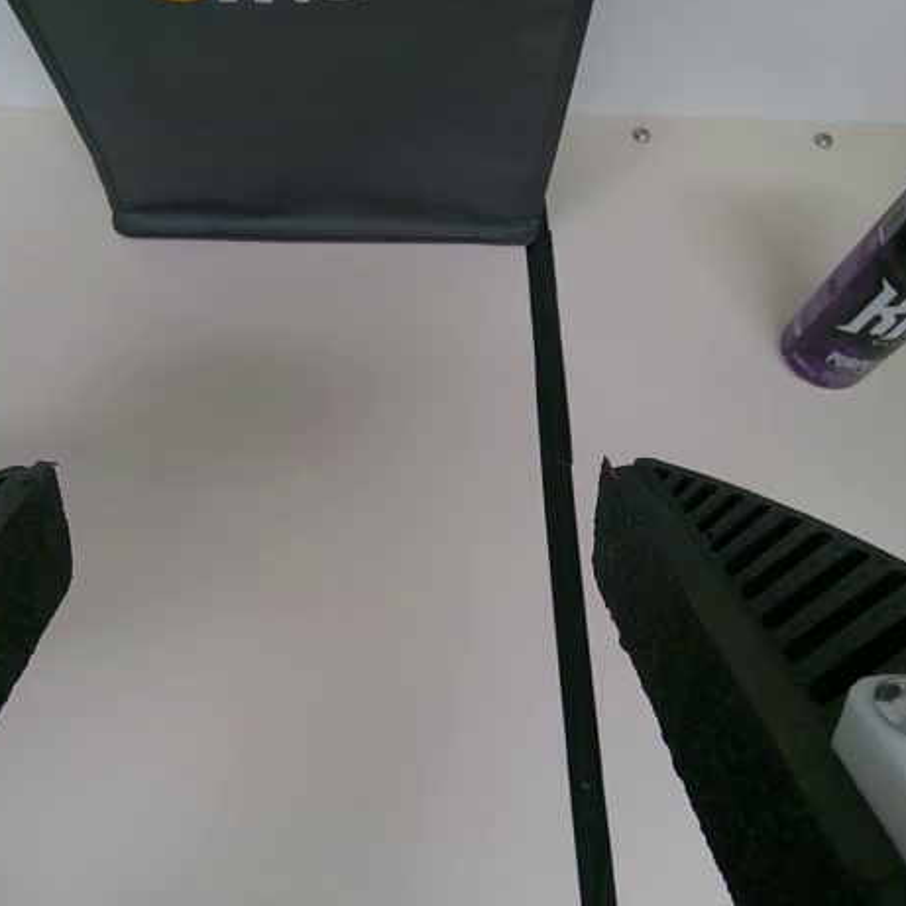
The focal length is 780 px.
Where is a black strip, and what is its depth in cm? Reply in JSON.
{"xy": [557, 425], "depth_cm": 48.1}
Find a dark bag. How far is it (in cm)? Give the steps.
Pixel: (313, 101)
Edges: (65, 103), (566, 103)
Size in the image = 566 − 65 = 501 px
True size ≈ 28.8 cm
Depth = focal length × true size / size in the image = 780 × 28.8 / 501 = 44.8 cm
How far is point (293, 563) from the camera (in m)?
0.441
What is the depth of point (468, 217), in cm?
52.8
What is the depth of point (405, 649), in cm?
42.1
